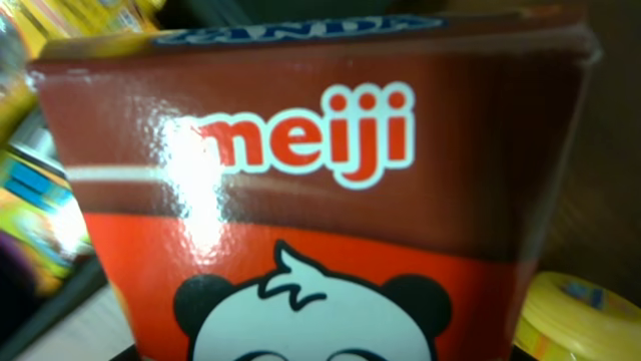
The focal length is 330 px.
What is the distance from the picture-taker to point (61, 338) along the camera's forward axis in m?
0.18

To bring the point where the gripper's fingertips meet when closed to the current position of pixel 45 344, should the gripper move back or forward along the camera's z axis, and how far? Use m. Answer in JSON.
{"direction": "forward", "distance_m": 0.080}

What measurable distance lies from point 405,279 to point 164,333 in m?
0.04

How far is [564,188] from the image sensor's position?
0.18 m

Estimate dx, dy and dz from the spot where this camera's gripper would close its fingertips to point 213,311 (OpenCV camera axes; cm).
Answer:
(-1.5, -1.5, -4.6)

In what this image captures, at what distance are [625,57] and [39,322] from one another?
0.34m

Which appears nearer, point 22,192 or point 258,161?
point 258,161

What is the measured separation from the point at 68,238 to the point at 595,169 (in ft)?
0.92

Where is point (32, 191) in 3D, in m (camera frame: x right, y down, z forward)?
(-0.133, 0.006, 0.150)

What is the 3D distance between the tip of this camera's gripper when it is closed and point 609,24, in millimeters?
200

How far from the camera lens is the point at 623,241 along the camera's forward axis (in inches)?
7.43

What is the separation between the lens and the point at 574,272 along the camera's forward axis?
19.4 centimetres

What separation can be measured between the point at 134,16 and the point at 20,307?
0.513ft

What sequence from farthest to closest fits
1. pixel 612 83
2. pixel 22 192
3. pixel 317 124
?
pixel 612 83 > pixel 22 192 > pixel 317 124

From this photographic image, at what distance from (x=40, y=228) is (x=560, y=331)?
25.5 cm

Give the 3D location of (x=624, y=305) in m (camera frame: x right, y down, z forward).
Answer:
(0.157, 0.065, 0.165)

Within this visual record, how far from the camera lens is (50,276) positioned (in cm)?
16.0

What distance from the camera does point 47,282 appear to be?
0.529ft

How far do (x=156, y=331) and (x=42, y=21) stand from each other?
165 millimetres

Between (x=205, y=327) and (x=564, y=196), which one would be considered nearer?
(x=205, y=327)

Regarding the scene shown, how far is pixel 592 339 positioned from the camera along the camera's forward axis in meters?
0.15

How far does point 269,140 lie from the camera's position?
0.04 meters

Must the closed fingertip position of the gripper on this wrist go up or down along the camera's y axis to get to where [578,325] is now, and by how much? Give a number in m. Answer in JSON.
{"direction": "down", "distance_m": 0.035}

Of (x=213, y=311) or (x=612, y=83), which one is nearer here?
(x=213, y=311)

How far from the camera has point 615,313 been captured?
15.7cm

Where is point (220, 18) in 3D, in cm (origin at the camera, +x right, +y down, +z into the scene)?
(-4.9, -8.2, 16.5)

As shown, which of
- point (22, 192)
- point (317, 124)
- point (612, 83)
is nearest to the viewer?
point (317, 124)
